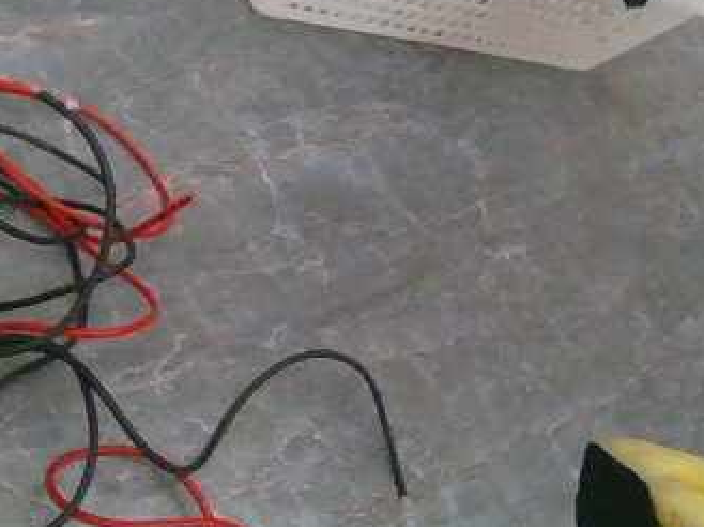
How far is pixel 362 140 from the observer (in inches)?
18.37

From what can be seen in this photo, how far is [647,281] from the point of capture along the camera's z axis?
0.530 m

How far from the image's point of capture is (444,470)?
0.384 meters

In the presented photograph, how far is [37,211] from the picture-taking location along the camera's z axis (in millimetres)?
335

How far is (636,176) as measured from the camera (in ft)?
1.920

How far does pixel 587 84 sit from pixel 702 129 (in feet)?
0.373

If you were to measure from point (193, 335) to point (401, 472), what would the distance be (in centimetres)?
10.5

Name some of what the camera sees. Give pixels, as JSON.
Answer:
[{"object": "cables", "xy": [82, 221]}]

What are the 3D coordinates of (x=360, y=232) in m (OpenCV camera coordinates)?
(0.004, -0.016, 0.430)

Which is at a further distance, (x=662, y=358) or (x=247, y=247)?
(x=662, y=358)

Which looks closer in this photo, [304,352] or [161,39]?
[304,352]

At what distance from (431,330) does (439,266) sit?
0.041 meters

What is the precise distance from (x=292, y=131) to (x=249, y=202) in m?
0.059

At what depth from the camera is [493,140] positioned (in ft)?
1.728

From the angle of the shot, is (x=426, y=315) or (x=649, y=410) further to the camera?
(x=649, y=410)

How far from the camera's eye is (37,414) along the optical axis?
303mm

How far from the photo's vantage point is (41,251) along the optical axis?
1.098 feet

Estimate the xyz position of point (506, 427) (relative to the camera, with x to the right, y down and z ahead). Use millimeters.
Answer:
(71, 76, 415)
